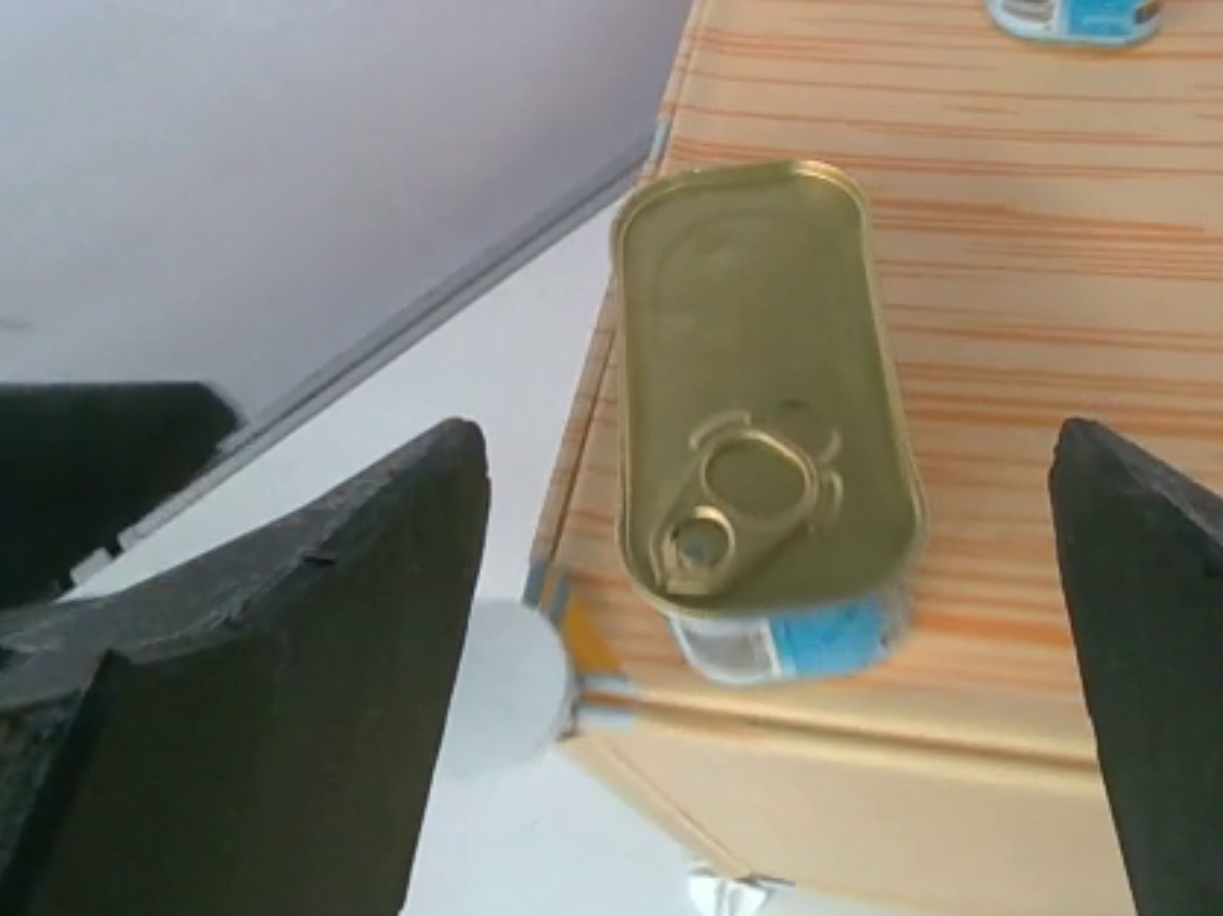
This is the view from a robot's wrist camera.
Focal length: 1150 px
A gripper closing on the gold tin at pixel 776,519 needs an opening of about 0.05 m.
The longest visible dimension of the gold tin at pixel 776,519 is 0.11 m.
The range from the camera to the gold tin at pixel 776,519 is 0.20 m.
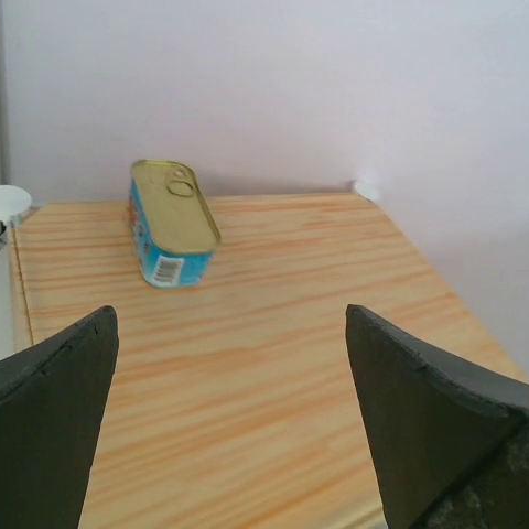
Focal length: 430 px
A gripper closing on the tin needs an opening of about 0.06 m.
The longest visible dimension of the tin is 0.11 m.
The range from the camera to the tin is 0.32 m.
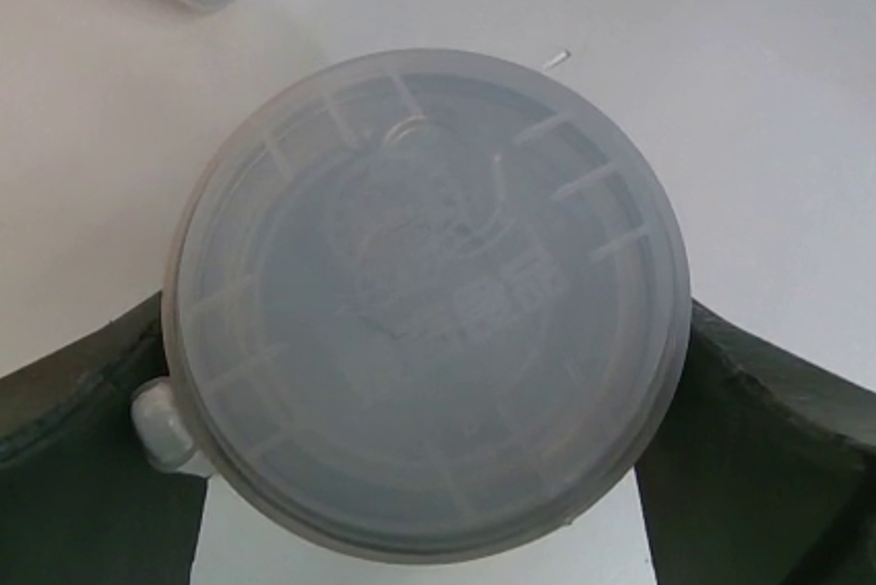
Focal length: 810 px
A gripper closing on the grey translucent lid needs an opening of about 0.06 m.
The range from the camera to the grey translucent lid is 0.10 m.
